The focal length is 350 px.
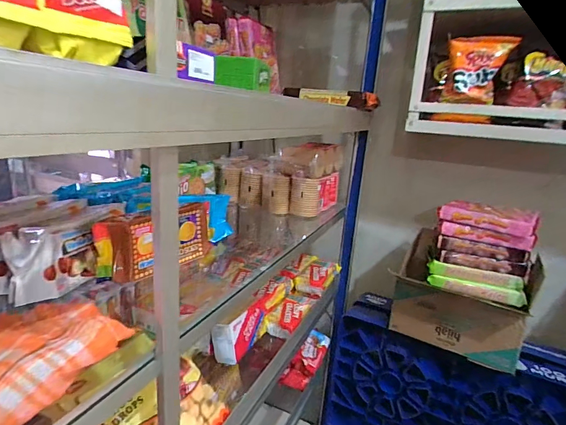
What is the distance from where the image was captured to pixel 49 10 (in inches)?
8.70

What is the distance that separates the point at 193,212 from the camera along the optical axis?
0.575m

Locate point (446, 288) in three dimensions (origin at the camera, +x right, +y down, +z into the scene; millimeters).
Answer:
(429, 199, 925)

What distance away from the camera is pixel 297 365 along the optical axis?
3.413ft

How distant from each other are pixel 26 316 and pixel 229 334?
1.317ft

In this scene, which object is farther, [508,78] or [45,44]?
[508,78]

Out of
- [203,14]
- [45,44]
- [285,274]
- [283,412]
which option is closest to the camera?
[45,44]

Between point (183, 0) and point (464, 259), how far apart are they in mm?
865

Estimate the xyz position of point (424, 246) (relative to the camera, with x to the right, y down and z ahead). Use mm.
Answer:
(421, 102, 1051)

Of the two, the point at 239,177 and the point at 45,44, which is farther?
the point at 239,177

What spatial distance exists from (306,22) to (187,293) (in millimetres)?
1060

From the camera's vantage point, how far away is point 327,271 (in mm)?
1047

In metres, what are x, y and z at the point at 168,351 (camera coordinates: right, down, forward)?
(-0.115, 0.141, 0.357)

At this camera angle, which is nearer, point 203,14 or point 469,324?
point 203,14

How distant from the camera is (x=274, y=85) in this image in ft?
3.434

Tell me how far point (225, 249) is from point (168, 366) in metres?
0.759

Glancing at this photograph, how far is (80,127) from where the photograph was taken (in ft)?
0.669

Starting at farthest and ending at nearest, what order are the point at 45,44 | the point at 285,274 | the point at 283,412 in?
1. the point at 283,412
2. the point at 285,274
3. the point at 45,44

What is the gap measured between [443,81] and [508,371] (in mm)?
755

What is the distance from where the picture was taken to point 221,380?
89.3 centimetres

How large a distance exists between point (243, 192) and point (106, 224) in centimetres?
47.9

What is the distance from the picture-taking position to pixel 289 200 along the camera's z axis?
0.894 metres

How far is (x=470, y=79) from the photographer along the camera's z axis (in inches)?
33.32
